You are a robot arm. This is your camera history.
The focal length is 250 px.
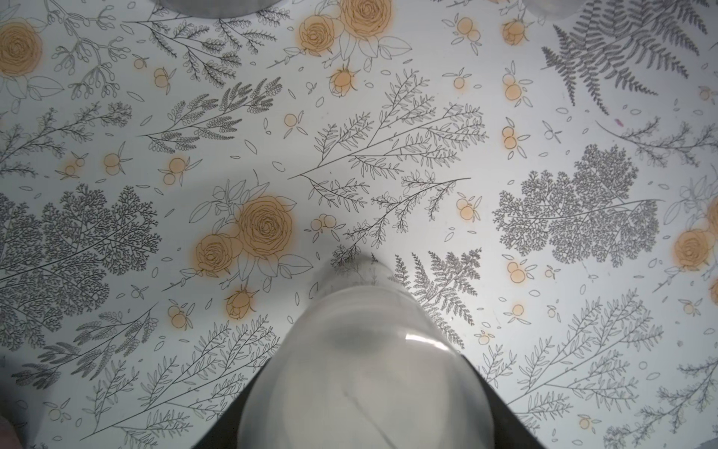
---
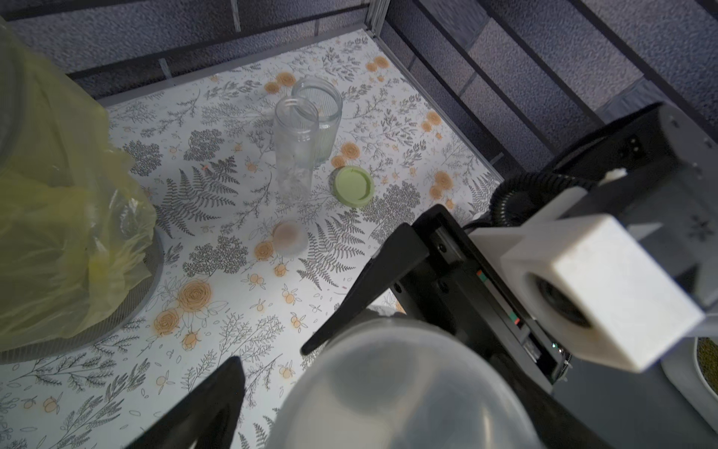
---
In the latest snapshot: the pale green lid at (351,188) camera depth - 48.7 centimetres
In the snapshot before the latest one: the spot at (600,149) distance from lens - 19.9 centimetres
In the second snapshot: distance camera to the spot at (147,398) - 30.2 centimetres
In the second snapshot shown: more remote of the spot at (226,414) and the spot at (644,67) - the spot at (644,67)
